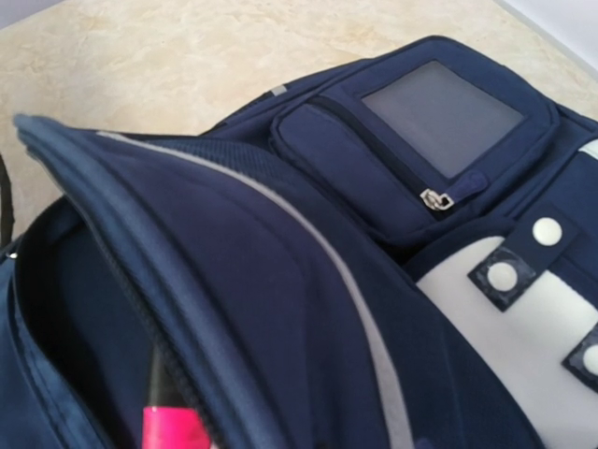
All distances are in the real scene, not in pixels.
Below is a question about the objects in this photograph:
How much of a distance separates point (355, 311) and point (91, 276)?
0.12 meters

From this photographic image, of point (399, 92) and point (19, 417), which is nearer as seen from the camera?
point (19, 417)

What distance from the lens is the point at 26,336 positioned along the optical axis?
17.9 centimetres

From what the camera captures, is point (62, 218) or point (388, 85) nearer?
point (62, 218)

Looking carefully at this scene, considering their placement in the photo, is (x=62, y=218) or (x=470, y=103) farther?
(x=470, y=103)

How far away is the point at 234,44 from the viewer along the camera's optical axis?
0.46m

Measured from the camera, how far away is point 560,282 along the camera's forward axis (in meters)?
0.21

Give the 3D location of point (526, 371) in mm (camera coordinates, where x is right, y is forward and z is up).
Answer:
(101, 191, -64)

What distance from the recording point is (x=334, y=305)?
154 millimetres

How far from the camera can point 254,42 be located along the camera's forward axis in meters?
0.46

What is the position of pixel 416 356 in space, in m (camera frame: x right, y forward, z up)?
(0.043, 0.164, -0.047)

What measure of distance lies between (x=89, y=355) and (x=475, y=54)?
30.5 cm

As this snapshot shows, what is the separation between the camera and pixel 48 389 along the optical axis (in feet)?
0.56

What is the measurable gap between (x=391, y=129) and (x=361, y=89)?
3.8 centimetres

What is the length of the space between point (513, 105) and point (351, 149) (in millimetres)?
120

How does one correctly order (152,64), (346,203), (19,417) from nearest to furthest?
(19,417) → (346,203) → (152,64)

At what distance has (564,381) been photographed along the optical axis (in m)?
0.18

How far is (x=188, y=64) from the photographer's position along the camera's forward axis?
454 millimetres

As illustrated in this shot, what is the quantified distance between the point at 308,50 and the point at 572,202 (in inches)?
11.65

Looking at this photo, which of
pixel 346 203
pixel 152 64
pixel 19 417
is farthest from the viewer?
pixel 152 64

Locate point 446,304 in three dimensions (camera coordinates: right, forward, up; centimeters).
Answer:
(7.0, 21.3, -3.7)

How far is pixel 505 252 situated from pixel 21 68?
0.54 meters

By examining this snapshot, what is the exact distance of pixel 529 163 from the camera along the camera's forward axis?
261 millimetres
